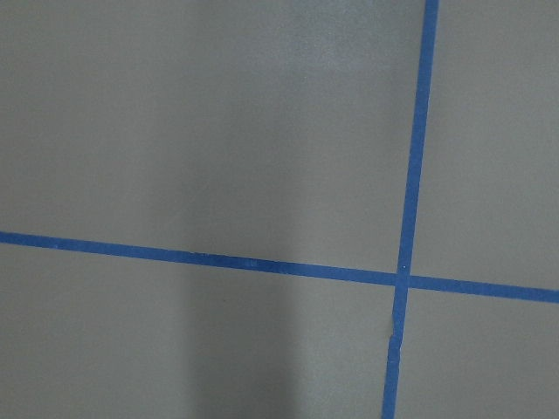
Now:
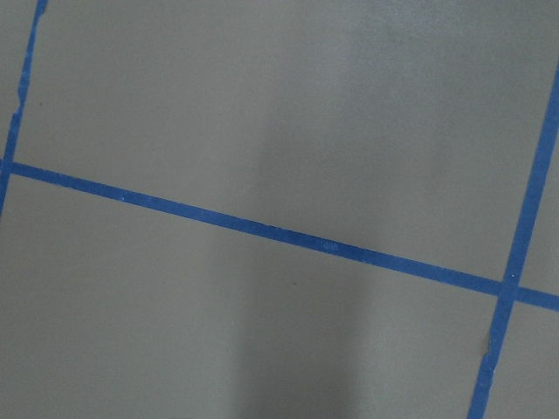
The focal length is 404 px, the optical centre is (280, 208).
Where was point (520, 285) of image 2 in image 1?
[411, 273]
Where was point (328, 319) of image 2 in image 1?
[258, 327]
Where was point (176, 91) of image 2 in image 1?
[92, 141]
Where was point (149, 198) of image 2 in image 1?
[81, 242]
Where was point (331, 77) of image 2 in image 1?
[230, 114]
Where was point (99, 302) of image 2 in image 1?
[48, 344]
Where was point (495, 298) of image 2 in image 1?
[393, 287]
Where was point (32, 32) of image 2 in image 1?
out of view
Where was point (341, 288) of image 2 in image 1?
[264, 298]
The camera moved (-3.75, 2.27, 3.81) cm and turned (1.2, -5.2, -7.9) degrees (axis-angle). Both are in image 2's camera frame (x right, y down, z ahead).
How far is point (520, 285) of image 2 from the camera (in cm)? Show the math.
Match in image 1: (411, 273)
Lens distortion: small
Without the rotation = (411, 273) rotated by (-1.2, 5.2, 7.9) degrees = (442, 305)
Parallax in x = 442 - 520 = -78 px
Pixels from centre = 442 - 280 = 162 px
Depth = (focal length * move right - pixels from centre * move ahead) / parallax = (404 * (-3.75) - 162 * 3.81) / (-78) = (-1515 - 617.22) / (-78) = -2132.22 / (-78) = 27.3 cm
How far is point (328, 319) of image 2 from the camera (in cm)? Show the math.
Match in image 1: (258, 327)
Lens distortion: small
Without the rotation = (258, 327) rotated by (-1.2, 5.2, 7.9) degrees = (278, 334)
Parallax in x = 278 - 328 = -50 px
Pixels from centre = 278 - 280 = -2 px
Depth = (focal length * move right - pixels from centre * move ahead) / parallax = (404 * (-3.75) - (-2) * 3.81) / (-50) = (-1515 - (-7.62)) / (-50) = -1507.38 / (-50) = 30.1 cm
